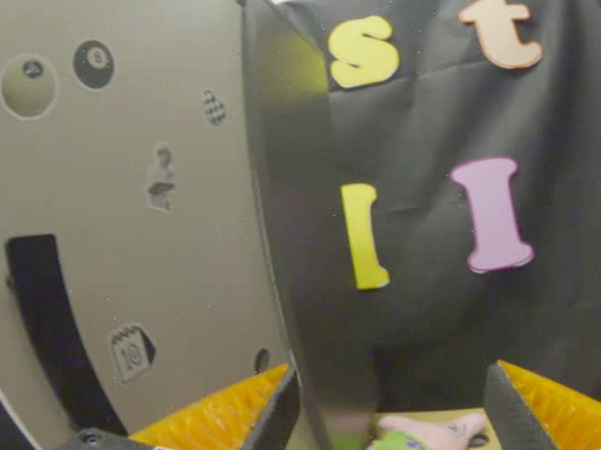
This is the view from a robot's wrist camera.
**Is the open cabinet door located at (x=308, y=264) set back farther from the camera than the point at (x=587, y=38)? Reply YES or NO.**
NO

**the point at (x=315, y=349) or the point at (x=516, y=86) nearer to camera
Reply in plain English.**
It looks like the point at (x=315, y=349) is nearer.

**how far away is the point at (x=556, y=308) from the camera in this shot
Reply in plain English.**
That's 80.9 centimetres.

